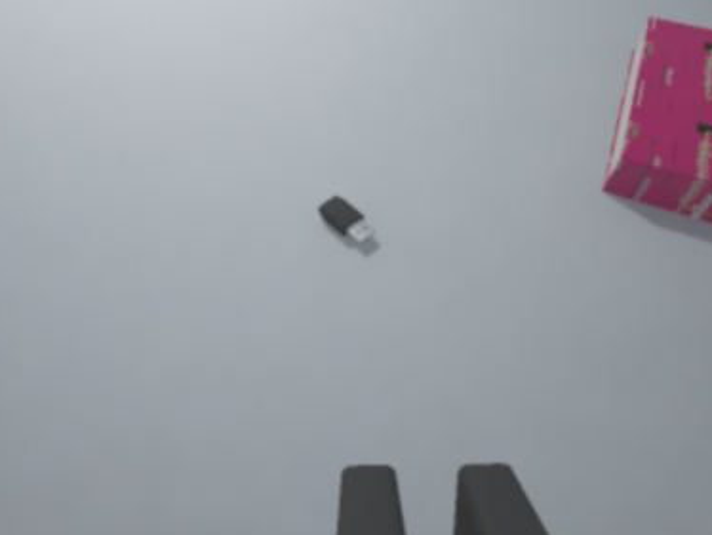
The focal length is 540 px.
(1) How far does the USB stick seen at (345, 219) lie from the point of view of this shot? (in cm)
Solution: 31.6 centimetres
(2) How far does the surface at (187, 179) lie from the point of view of this shot? (in cm)
Solution: 34.3 centimetres
(3) How far does the surface at (705, 406) lie from the point of view of this shot? (in cm)
Solution: 26.9 centimetres
(4) How far does the surface at (254, 23) lie from the point of view of this shot? (in cm)
Solution: 44.4 centimetres
(5) How far does the surface at (583, 423) lie from the point of view of this shot? (in cm)
Solution: 26.2 centimetres
(6) How far does the surface at (364, 284) lie from the point of view of this shot? (in cm)
Solution: 30.2 centimetres
